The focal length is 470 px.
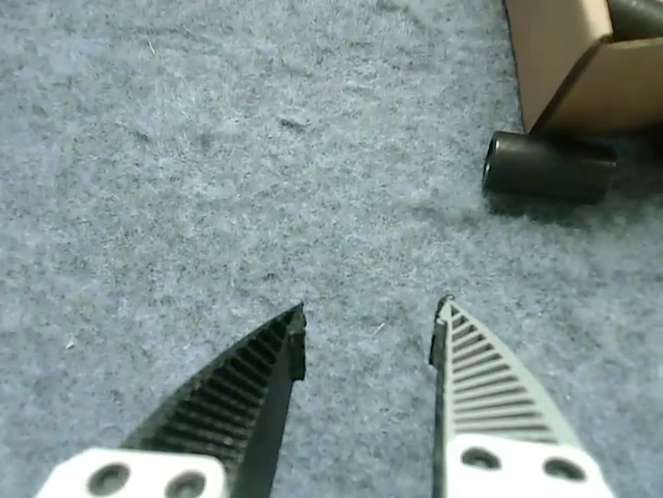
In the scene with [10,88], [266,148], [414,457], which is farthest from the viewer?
[10,88]

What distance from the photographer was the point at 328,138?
0.164 m

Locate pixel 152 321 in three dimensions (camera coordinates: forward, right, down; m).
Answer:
(0.158, -0.060, 0.024)

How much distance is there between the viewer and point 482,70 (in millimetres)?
163

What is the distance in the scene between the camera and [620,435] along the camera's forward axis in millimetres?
133

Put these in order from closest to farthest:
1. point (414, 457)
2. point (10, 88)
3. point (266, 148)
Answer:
point (414, 457) → point (266, 148) → point (10, 88)

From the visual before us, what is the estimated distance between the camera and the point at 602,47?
0.107m

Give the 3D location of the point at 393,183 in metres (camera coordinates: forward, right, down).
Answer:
(0.158, 0.021, -0.022)

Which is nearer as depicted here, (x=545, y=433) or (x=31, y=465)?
(x=545, y=433)

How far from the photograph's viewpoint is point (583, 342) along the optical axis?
140mm

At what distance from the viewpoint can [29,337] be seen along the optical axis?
0.163 meters

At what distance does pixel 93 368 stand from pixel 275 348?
8.0 cm

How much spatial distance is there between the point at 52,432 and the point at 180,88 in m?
0.127

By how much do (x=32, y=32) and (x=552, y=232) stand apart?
214 millimetres

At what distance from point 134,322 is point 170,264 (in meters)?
0.023

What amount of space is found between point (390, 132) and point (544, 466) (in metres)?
0.116

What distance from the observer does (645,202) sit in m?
0.146

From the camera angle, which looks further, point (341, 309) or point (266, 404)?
point (341, 309)

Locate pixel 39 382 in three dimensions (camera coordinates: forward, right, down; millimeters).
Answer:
(159, -98, 45)

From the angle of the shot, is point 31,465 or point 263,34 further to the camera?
point 263,34

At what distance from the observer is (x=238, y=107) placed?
6.75 inches

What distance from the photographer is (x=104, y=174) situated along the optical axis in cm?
17.3

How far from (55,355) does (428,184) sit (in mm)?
139
